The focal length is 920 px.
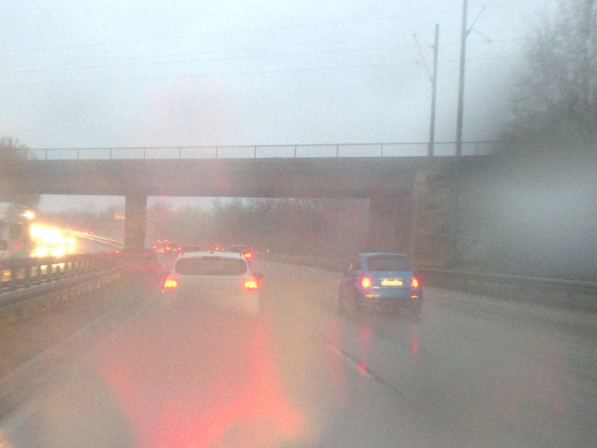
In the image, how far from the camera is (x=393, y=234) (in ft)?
70.5

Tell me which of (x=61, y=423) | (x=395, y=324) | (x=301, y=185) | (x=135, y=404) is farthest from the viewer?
(x=301, y=185)

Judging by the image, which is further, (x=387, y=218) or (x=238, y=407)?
(x=387, y=218)

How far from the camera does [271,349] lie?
14.4m

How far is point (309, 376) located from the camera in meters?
14.4

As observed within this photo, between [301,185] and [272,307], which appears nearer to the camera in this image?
[272,307]

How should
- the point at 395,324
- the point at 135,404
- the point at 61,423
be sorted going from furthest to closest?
the point at 395,324 → the point at 135,404 → the point at 61,423

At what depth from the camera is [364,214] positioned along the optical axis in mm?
21440

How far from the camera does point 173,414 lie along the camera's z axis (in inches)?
560

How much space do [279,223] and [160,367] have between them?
2.85 meters

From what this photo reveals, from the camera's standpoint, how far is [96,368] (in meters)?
12.3

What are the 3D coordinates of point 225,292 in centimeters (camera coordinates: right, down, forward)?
(-114, 102, 1445)

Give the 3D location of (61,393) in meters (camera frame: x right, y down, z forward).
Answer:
(-3.17, 2.16, 12.17)

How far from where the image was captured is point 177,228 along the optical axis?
14365 millimetres

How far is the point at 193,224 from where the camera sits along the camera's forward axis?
14.5 m

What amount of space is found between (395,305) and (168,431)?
841 centimetres

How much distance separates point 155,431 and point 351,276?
27.4ft

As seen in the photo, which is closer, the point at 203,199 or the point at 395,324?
the point at 203,199

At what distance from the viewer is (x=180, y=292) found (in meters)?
14.4

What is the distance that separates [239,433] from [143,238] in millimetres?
3261

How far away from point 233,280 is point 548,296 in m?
17.5

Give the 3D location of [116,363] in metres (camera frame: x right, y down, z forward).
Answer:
(-2.43, 1.79, 12.23)

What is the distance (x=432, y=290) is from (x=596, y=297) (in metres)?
8.51
